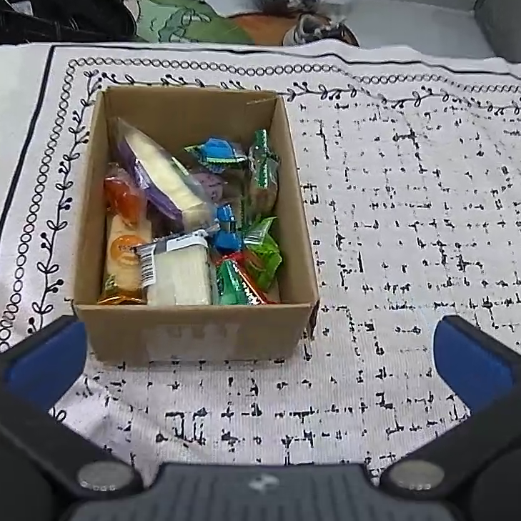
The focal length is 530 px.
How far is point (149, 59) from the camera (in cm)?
58.8
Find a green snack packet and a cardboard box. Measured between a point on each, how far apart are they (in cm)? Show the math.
Green snack packet: pixel (260, 250), depth ≈ 41.1 cm
Cardboard box: pixel (177, 117), depth ≈ 45.7 cm
Difference in the image plane ≈ 13.2 cm
Depth difference = 45.7 − 41.1 = 4.6 cm
Straight-line distance = √(difference in the image plane² + depth difference²) = √(13.2² + 4.6²) = 14.0 cm
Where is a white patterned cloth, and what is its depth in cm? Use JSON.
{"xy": [471, 189], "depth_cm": 53.7}
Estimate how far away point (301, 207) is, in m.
0.377
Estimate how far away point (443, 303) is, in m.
0.453
